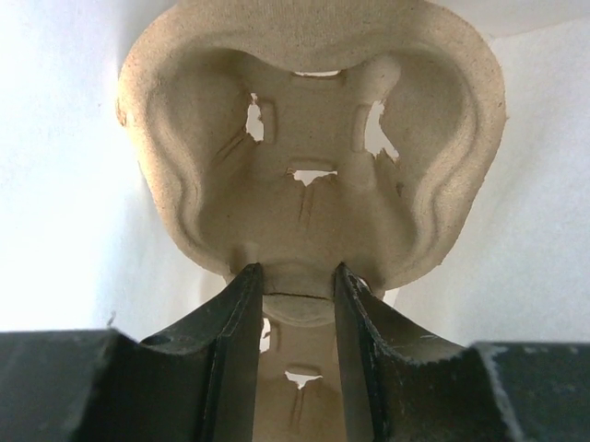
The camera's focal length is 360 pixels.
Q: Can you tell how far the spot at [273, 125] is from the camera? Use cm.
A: 13.5
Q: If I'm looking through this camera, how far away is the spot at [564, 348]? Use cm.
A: 3.3
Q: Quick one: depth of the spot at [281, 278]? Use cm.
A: 14.5
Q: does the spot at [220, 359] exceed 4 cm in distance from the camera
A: yes
